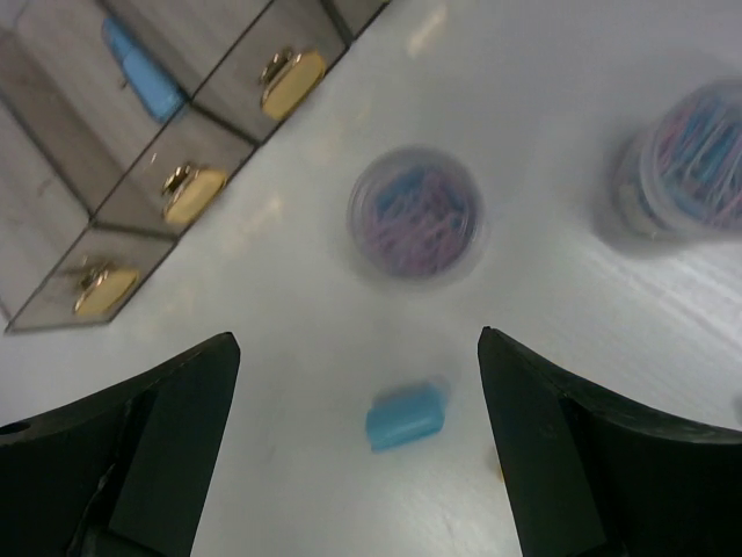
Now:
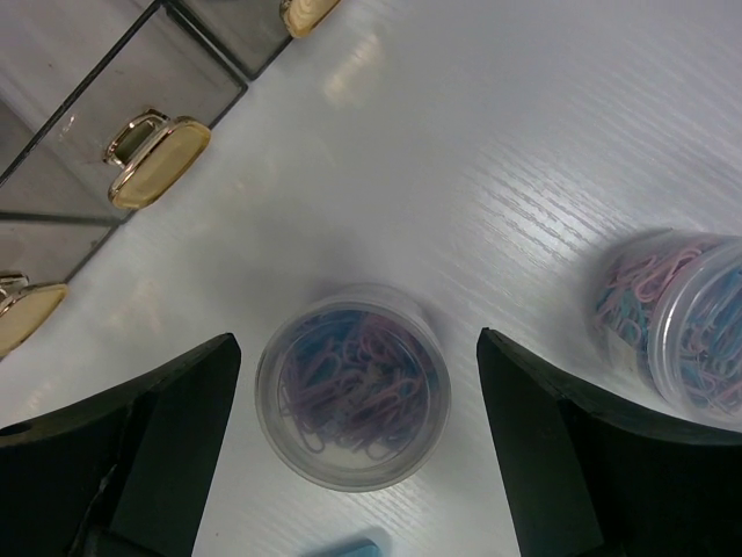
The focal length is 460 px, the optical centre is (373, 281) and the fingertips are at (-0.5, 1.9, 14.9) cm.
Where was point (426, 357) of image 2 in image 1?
[470, 200]
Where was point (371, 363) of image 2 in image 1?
[430, 209]
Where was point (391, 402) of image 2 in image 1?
[444, 234]
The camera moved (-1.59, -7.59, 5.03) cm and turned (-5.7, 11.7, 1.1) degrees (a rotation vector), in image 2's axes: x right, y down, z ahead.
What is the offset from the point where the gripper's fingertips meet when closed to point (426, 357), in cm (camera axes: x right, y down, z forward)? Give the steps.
Same point in image 1: (470, 200)
Lens distortion: small
Without the rotation = (470, 200) rotated by (5.7, -11.7, -1.1) degrees = (374, 153)
Shift in y = 153 - 357 = -204 px
Pixels from centre = 153 - 281 = -128 px
Depth = (focal length * move down - pixels from centre * move ahead) / shift = (460 * (-7.59) - (-128) * 5.03) / (-204) = (-3491.4 - (-643.84)) / (-204) = -2847.56 / (-204) = 14.0 cm
Right of the camera = (x - centre x) * depth / focal length = (426 - 373) * 14.0 / 460 = 1.6 cm
Down from the camera = (y - centre y) * depth / focal length = (357 - 281) * 14.0 / 460 = 2.3 cm
Offset = (right, down, depth) - fingertips = (1.6, 2.3, 14.0) - (-0.5, 1.9, 14.9) = (2.1, 0.4, -0.9) cm
If I closed now, would that point be between the fingertips? maybe
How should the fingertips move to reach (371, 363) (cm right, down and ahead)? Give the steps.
Same point in image 1: (430, 209)
Lens distortion: small
Without the rotation = (430, 209) rotated by (5.7, -11.7, -1.1) degrees = (334, 161)
Shift in y = 161 - 363 = -202 px
Pixels from centre = 161 - 281 = -120 px
Depth = (focal length * move down - pixels from centre * move ahead) / shift = (460 * (-7.59) - (-120) * 5.03) / (-202) = (-3491.4 - (-603.6)) / (-202) = -2887.8 / (-202) = 14.3 cm
Right of the camera = (x - centre x) * depth / focal length = (371 - 373) * 14.3 / 460 = -0.1 cm
Down from the camera = (y - centre y) * depth / focal length = (363 - 281) * 14.3 / 460 = 2.5 cm
Offset = (right, down, depth) - fingertips = (-0.1, 2.5, 14.3) - (-0.5, 1.9, 14.9) = (0.4, 0.6, -0.6) cm
If I closed now, would that point be between the fingertips? yes
